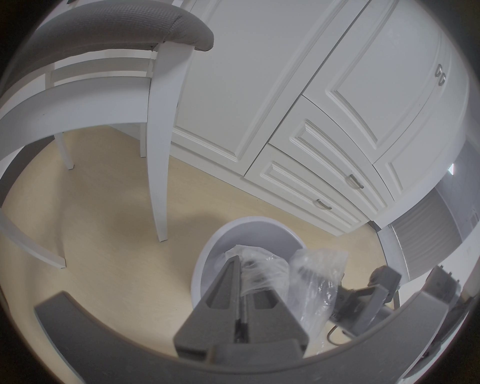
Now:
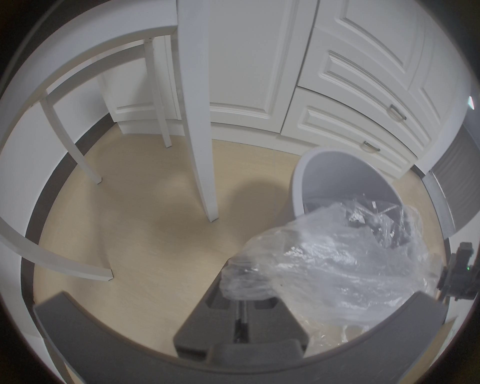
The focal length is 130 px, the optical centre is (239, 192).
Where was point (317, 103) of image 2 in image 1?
[282, 161]
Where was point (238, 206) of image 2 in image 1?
[187, 233]
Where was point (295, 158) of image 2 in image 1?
[252, 200]
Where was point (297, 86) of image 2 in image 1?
[267, 143]
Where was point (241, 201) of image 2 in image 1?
[191, 230]
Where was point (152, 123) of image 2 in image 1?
[136, 128]
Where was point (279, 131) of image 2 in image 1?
[243, 174]
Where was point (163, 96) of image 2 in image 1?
hidden
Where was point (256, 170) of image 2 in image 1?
[213, 204]
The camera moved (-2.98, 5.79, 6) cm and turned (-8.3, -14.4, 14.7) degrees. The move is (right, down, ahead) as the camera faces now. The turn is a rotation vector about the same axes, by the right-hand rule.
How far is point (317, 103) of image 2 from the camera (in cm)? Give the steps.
Match in image 1: (282, 161)
Lens distortion: too large to triangulate
Depth by eye ~ 32.1 cm
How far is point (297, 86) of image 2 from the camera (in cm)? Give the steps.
Match in image 1: (267, 143)
Lens distortion: too large to triangulate
Depth by eye ~ 29.5 cm
